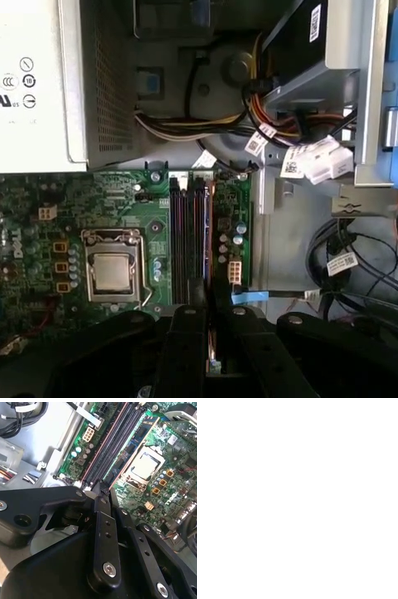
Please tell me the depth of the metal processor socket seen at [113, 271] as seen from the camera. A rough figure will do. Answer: 278 millimetres
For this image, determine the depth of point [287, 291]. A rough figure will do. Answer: 286 millimetres
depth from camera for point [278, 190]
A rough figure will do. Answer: 293 millimetres
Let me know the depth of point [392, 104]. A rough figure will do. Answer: 126 millimetres
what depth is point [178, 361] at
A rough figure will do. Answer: 82 millimetres
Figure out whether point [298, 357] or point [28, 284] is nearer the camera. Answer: point [298, 357]
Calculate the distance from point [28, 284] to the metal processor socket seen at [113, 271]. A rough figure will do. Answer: 81 millimetres
